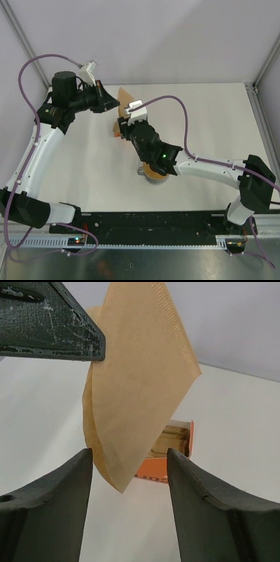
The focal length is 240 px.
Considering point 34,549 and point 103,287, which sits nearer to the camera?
point 34,549

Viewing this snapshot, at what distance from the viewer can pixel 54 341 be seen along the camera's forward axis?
0.10 metres

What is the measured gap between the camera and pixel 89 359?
0.366 ft

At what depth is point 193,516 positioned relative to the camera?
8.5 cm

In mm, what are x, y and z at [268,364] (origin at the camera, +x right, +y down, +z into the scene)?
(288, -130, 557)

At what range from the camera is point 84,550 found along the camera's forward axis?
0.35 m

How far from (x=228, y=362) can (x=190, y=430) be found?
12.83 inches

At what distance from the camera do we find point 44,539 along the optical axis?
65mm

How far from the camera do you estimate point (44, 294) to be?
0.309 ft

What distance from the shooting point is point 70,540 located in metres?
0.09

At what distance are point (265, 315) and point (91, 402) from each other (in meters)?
0.49

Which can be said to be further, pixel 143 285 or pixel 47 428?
pixel 47 428

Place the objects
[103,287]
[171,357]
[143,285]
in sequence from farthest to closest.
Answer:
[103,287]
[171,357]
[143,285]

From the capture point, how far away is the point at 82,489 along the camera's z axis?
0.12 m

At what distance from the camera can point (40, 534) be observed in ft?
0.21

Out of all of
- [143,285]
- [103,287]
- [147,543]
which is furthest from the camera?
[103,287]

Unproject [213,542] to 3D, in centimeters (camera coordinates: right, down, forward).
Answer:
(2.0, 3.2, 6.5)

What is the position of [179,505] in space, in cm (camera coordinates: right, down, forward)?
(1.8, 3.7, 10.8)

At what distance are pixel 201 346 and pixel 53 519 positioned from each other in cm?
57.8

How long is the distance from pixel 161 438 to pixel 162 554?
6.75 inches

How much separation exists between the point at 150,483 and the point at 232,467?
0.15m

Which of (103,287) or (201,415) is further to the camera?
(103,287)
